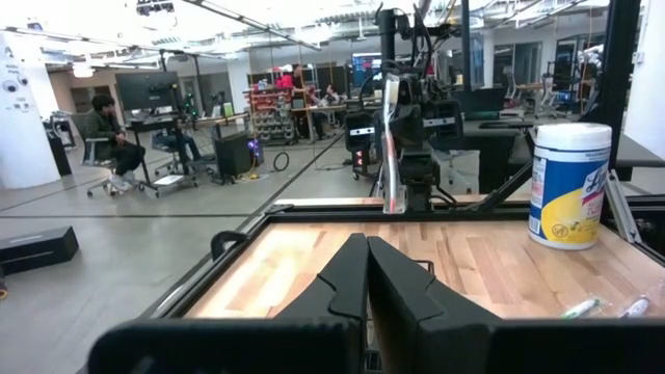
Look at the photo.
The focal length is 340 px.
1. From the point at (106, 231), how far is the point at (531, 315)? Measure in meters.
3.05 m
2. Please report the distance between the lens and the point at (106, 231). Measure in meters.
2.65 m
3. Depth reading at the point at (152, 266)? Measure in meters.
2.07 m
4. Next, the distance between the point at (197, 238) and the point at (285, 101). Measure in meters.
2.76 m
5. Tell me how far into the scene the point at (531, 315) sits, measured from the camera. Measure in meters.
0.43 m
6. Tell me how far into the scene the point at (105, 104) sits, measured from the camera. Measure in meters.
3.36 m
